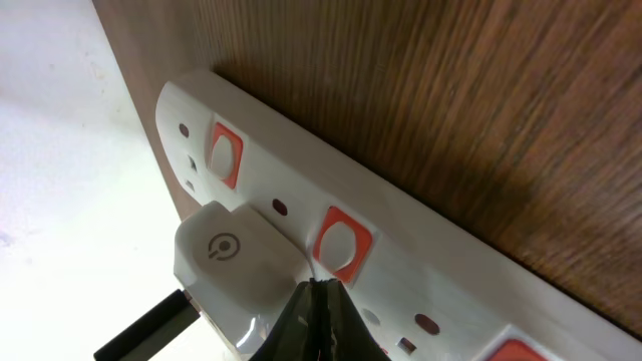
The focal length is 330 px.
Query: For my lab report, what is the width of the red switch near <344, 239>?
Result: ~1.6 cm
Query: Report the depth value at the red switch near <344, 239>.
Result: ~9.5 cm
